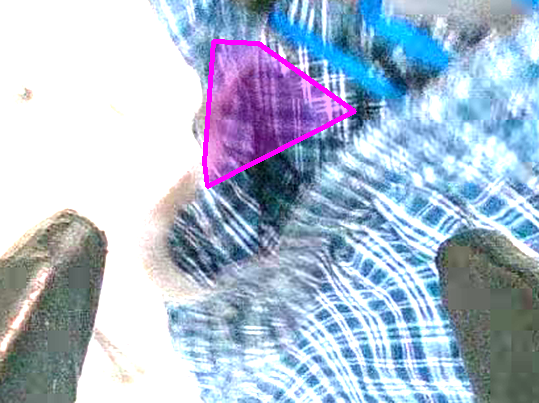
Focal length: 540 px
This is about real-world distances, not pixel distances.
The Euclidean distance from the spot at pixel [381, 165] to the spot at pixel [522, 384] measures 4.4 in.
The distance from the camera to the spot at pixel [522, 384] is 3.1 in.
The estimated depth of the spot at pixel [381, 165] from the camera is 7.2 in.
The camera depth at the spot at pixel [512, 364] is 3.2 in.
